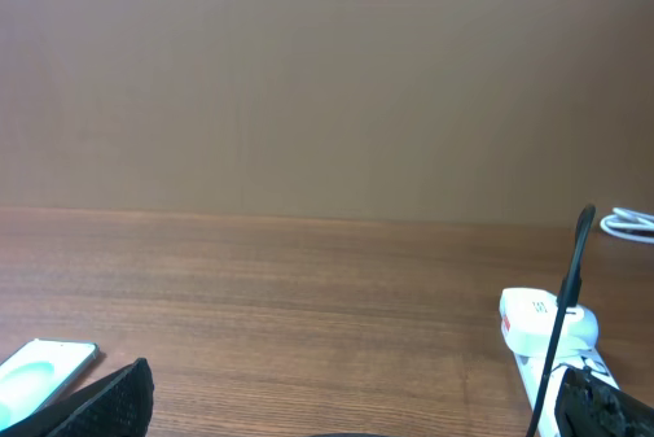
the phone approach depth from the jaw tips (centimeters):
18
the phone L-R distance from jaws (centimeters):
left: 26
